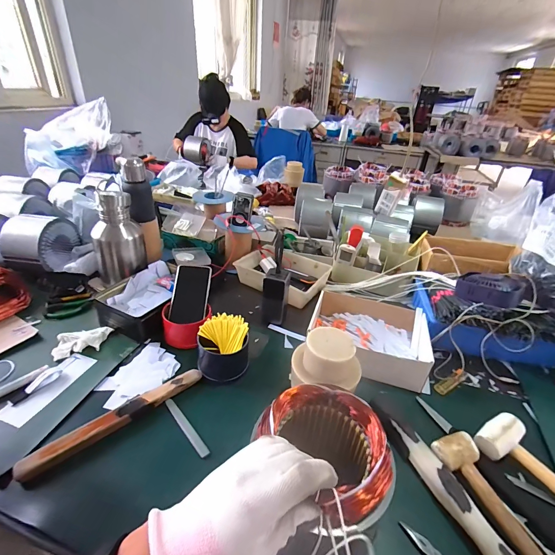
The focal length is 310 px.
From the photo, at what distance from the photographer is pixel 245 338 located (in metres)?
0.611

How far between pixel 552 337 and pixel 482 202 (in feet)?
3.410

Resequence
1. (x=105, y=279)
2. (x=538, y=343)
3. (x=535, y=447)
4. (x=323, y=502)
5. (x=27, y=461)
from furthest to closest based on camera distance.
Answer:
1. (x=105, y=279)
2. (x=538, y=343)
3. (x=535, y=447)
4. (x=27, y=461)
5. (x=323, y=502)

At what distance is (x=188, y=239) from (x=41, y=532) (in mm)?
746

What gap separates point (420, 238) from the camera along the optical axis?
935mm

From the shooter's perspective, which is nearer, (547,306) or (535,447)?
(535,447)

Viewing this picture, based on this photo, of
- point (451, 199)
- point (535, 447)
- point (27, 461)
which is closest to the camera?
point (27, 461)

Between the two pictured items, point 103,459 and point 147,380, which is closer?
point 103,459

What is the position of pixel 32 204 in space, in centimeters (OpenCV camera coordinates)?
(-75.9, -22.7, 95.2)

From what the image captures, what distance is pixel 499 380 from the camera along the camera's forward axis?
64.6cm

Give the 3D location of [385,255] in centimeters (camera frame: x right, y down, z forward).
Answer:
(33.4, -6.7, 95.1)

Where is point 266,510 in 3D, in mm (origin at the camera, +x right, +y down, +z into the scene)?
(-8, 179, 237)

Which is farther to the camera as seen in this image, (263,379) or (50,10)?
(50,10)

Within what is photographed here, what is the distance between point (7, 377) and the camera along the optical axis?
564 millimetres

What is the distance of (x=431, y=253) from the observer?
2.751ft

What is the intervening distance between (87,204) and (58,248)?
0.143 metres

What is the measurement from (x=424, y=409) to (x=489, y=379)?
19.8 centimetres

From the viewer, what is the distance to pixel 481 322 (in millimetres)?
638

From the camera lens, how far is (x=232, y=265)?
0.894m

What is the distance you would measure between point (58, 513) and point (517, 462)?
2.204 feet

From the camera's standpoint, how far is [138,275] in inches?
30.44

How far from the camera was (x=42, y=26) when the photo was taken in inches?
70.32

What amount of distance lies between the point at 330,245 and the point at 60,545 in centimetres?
95.0
